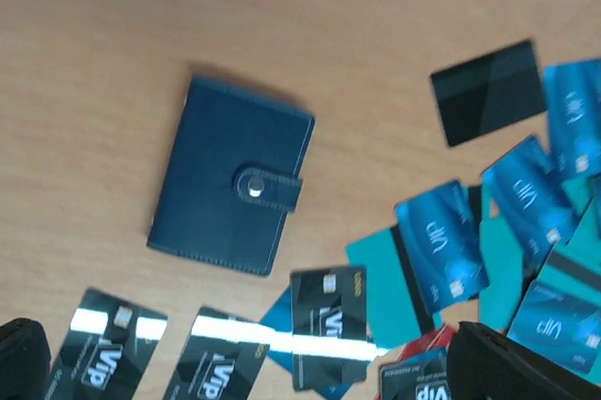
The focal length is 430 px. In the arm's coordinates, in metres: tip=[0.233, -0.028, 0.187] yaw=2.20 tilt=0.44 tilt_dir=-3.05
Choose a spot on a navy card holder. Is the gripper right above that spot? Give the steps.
Navy card holder: at (232, 185)
Going straight down, the gripper lands at: (184, 228)
Gap right in the image ≈ 0.028 m
Gap up in the image ≈ 0.024 m
Image right, in the arm's axes = (cos(yaw), sin(yaw)) = (cos(2.20), sin(2.20)) = (-0.589, 0.808)
Image up, in the arm's axes = (-sin(yaw), cos(yaw)) = (-0.808, -0.589)
Move = gap right · image right + gap up · image up = 0.028 · (-0.589, 0.808) + 0.024 · (-0.808, -0.589) = (-0.036, 0.008) m
Target = tip + move = (0.233, -0.028) + (-0.036, 0.008) = (0.197, -0.020) m
Distance to move = √((-0.036)² + 0.008²) = 0.037 m
Lined up (within 0.02 m)? 0.037 ≥ 0.02, so no
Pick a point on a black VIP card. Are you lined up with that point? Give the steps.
Black VIP card: at (114, 334)
Going straight down, the gripper lands at: (184, 228)
Gap right in the image ≈ -0.041 m
Gap up in the image ≈ -0.069 m
Image right, in the arm's axes = (cos(yaw), sin(yaw)) = (cos(2.20), sin(2.20)) = (-0.589, 0.808)
Image up, in the arm's axes = (-sin(yaw), cos(yaw)) = (-0.808, -0.589)
Move = gap right · image right + gap up · image up = -0.041 · (-0.589, 0.808) + (-0.069) · (-0.808, -0.589) = (0.080, 0.008) m
Target = tip + move = (0.233, -0.028) + (0.080, 0.008) = (0.313, -0.020) m
Distance to move = √(0.080² + 0.008²) = 0.080 m
Lined up (within 0.02 m)? 0.080 ≥ 0.02, so no
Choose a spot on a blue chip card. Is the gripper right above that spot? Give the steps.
Blue chip card: at (436, 220)
Going straight down, the gripper lands at: (184, 228)
Gap right in the image ≈ 0.176 m
Gap up in the image ≈ -0.001 m
Image right, in the arm's axes = (cos(yaw), sin(yaw)) = (cos(2.20), sin(2.20)) = (-0.589, 0.808)
Image up, in the arm's axes = (-sin(yaw), cos(yaw)) = (-0.808, -0.589)
Move = gap right · image right + gap up · image up = 0.176 · (-0.589, 0.808) + (-0.001) · (-0.808, -0.589) = (-0.103, 0.143) m
Target = tip + move = (0.233, -0.028) + (-0.103, 0.143) = (0.130, 0.115) m
Distance to move = √((-0.103)² + 0.143²) = 0.176 m
Lined up (within 0.02 m)? 0.176 ≥ 0.02, so no
